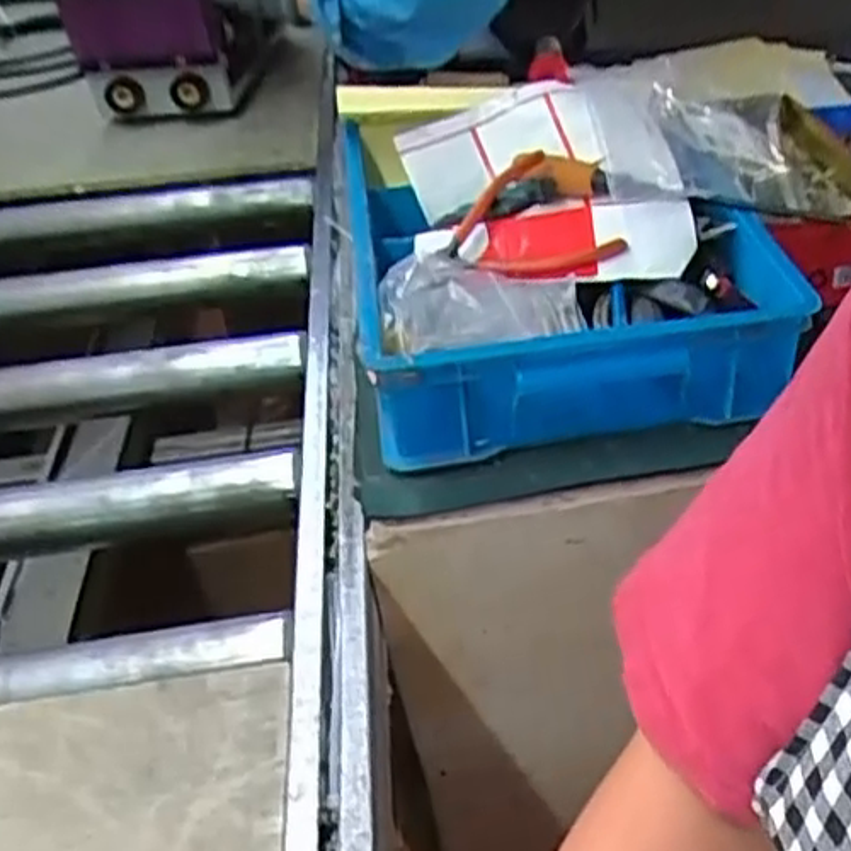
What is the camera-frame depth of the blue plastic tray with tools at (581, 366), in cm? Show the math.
Edge pixels: (355, 297), (820, 300)
True size across the view ≈ 34.7 cm
Size in the image = √((820 − 355)² + (300 − 297)²) = 465 px
Focal length ≈ 990 px
Distance = focal length × true size / size in the image = 990 × 34.7 / 465 = 73.9 cm
